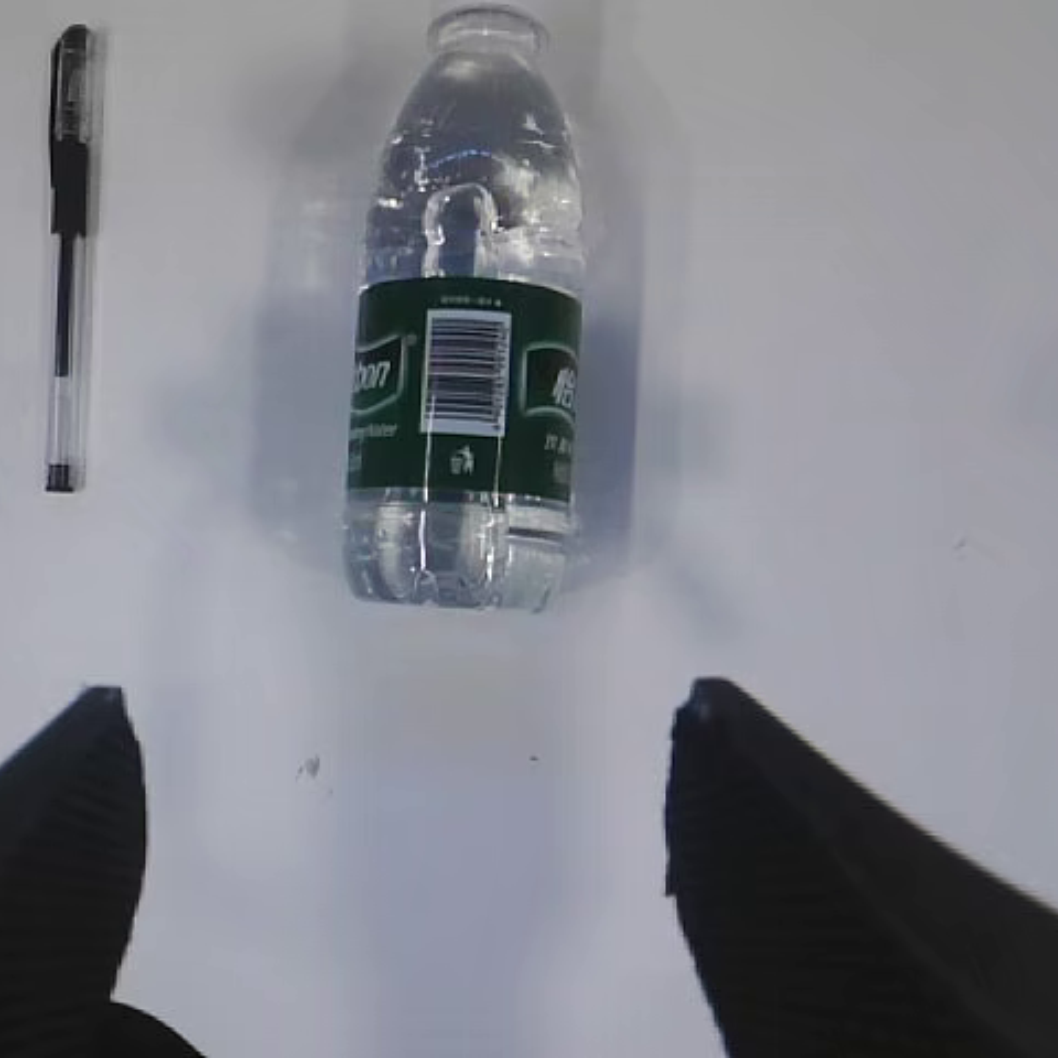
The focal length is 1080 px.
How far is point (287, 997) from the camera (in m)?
0.32
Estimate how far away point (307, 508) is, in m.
0.33
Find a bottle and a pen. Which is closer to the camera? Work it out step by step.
Bottle: pixel (459, 519), depth ≈ 26.3 cm
Pen: pixel (73, 49), depth ≈ 35.0 cm
Compare the depths: 26.3 < 35.0
Closer to the camera: bottle
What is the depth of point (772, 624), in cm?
30.2
